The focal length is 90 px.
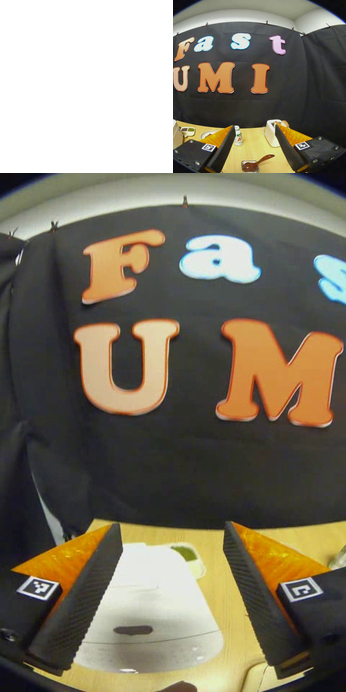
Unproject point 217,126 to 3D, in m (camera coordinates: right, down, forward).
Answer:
(-0.437, 0.483, 0.705)

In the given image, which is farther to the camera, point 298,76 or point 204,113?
point 298,76

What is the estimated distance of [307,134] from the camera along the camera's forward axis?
67.5 cm

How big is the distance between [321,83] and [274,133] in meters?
0.670

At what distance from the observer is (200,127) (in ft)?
1.829

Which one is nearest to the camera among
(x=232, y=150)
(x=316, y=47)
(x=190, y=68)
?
(x=232, y=150)

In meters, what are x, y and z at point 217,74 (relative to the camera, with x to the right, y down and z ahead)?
(-0.381, -0.131, 0.673)

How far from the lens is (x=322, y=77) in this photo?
63.2 cm

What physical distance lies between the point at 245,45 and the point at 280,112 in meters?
0.866

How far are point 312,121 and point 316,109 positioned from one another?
15.0 cm

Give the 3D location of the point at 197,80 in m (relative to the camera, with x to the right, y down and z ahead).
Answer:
(-0.601, -0.073, 0.634)

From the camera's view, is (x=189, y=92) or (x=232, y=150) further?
(x=189, y=92)

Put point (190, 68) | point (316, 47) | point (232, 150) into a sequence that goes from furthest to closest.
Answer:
point (316, 47) → point (190, 68) → point (232, 150)

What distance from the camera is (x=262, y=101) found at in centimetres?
79.0

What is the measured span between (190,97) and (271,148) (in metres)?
0.892

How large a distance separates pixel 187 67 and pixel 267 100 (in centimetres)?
92.2

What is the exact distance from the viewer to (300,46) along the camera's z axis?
0.861 m

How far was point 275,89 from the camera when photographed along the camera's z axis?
31.89 inches

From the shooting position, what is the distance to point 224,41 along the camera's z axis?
0.667 m

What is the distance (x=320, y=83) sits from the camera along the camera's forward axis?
0.664 metres

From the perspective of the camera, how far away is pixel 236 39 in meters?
0.691

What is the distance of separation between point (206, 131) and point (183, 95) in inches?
19.70
